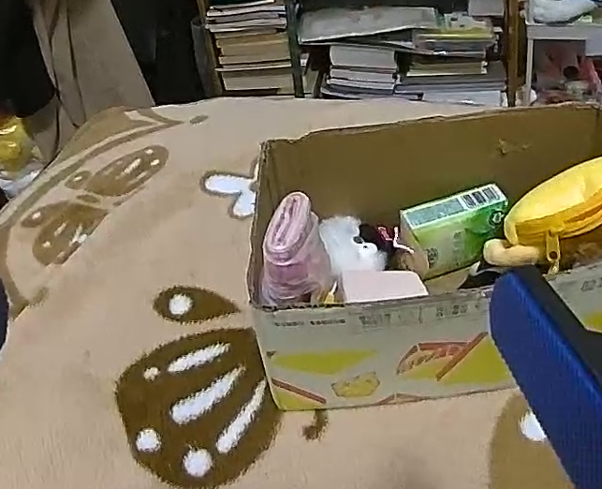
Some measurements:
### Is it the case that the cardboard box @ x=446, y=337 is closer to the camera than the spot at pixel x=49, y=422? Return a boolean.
true

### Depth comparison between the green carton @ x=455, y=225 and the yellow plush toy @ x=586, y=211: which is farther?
the green carton

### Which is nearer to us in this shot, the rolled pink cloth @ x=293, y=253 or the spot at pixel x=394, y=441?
The closer one is the rolled pink cloth @ x=293, y=253.

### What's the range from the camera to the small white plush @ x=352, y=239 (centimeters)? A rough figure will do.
Maybe 40 centimeters.

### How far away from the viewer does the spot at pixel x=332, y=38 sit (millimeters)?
Its depth is about 1183 millimeters.

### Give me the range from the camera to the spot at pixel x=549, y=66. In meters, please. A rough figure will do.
About 1.26 meters from the camera.

